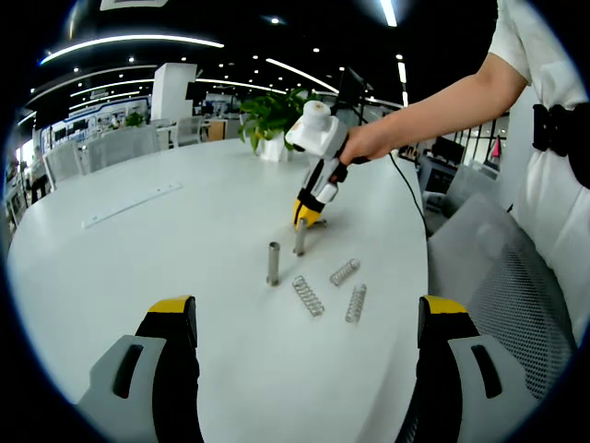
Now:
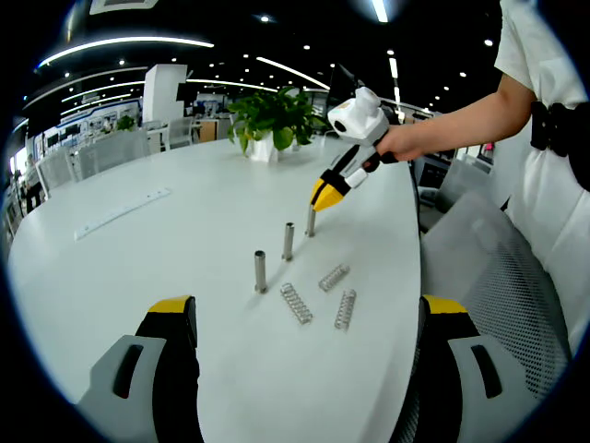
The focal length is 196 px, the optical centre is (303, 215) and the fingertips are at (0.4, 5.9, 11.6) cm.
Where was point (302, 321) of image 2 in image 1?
[313, 314]
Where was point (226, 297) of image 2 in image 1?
[236, 289]
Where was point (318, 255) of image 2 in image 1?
[329, 250]
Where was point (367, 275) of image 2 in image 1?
[377, 271]
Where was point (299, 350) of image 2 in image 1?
[309, 342]
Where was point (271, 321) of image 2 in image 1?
[281, 314]
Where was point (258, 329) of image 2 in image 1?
[269, 320]
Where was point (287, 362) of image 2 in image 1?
[297, 354]
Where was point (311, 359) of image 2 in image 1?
[321, 351]
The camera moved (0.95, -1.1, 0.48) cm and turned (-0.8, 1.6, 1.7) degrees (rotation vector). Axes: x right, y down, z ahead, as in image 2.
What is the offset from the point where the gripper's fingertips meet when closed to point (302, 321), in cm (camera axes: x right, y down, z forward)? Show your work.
Match in image 1: (313, 314)
Lens distortion: too large to triangulate
Depth ≈ 19.0 cm
Right of the camera ≈ -0.1 cm
Down from the camera ≈ 11.5 cm
From the fingertips = (right, down, depth) - fingertips = (-0.1, 11.5, 19.0) - (0.4, 5.9, 11.6) = (-0.5, 5.6, 7.4) cm
Between the fingers? no
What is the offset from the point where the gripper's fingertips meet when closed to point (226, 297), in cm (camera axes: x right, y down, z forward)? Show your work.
Match in image 1: (236, 289)
Lens distortion: too large to triangulate
Depth ≈ 20.2 cm
Right of the camera ≈ -9.0 cm
Down from the camera ≈ 9.6 cm
From the fingertips = (right, down, depth) - fingertips = (-9.0, 9.6, 20.2) - (0.4, 5.9, 11.6) = (-9.4, 3.7, 8.6) cm
Between the fingers? no
